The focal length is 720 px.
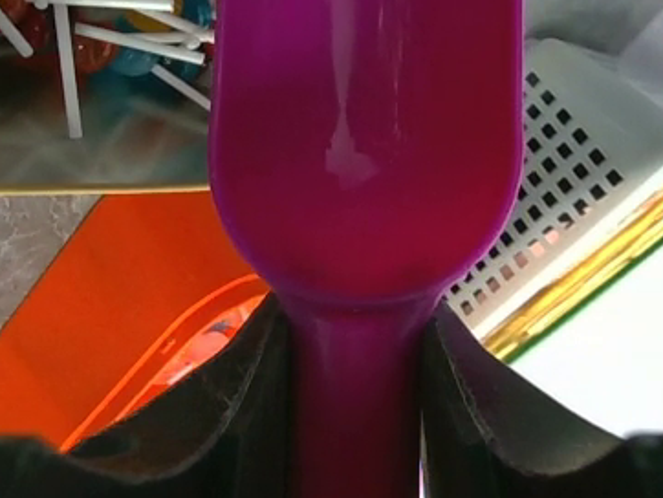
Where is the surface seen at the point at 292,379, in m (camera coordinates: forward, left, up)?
(0.121, 0.006, -0.022)

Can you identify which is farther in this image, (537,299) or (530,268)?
(537,299)

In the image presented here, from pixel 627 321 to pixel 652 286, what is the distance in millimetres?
41

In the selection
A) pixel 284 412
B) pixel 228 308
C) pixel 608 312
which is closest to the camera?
pixel 284 412

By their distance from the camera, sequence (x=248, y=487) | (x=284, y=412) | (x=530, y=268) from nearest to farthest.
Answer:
1. (x=248, y=487)
2. (x=284, y=412)
3. (x=530, y=268)

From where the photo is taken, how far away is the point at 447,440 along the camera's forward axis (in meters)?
0.08

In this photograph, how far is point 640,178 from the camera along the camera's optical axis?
12.46 inches

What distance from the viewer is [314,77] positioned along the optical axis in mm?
118

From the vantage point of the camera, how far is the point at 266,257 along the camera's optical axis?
0.12 m

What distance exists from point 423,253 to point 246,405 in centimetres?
4.1

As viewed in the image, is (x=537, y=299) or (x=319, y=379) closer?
(x=319, y=379)

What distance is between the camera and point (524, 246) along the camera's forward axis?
35.9 centimetres

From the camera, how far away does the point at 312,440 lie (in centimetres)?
11.9

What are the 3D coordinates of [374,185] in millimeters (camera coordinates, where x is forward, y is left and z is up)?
(117, -7, 10)

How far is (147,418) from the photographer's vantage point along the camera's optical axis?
8.6 centimetres

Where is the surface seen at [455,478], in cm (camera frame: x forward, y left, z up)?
(7.7, -1.3, -2.4)

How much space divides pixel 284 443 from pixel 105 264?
154 mm

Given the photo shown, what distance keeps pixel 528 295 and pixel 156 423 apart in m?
0.29

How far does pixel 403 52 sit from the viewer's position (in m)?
0.12

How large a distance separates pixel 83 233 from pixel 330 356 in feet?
0.53

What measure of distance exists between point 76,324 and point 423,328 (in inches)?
6.97

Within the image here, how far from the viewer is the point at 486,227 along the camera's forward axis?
11.7 cm

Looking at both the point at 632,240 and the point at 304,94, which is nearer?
the point at 304,94
